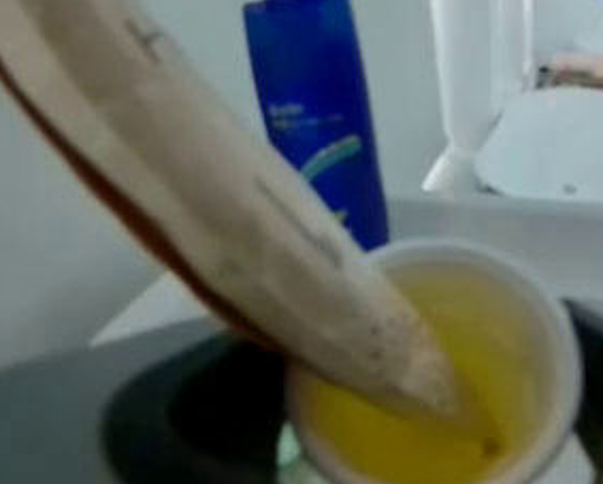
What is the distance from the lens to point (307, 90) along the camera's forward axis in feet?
0.435

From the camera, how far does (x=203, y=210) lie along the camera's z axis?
63 millimetres

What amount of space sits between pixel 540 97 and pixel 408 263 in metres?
1.401

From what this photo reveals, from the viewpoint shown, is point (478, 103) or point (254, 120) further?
point (478, 103)

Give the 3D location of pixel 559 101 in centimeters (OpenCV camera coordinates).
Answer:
(103.3, -53.9, 93.2)

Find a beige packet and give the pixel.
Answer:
[143,114]

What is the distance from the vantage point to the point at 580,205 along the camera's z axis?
167mm

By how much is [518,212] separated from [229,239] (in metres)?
0.205

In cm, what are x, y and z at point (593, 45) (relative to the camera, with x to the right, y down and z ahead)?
(305.4, -200.9, 202.7)

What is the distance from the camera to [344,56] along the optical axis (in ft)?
0.409

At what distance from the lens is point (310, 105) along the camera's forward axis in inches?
5.37

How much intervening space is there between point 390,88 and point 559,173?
90.8 centimetres

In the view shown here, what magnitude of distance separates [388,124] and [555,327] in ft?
2.036

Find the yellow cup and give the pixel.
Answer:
(442,369)

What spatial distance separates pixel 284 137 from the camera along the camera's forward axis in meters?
0.150

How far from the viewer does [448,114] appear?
2.961 ft

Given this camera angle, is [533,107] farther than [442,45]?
Yes

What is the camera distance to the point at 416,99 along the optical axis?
2.370ft

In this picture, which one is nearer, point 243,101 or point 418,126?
point 243,101
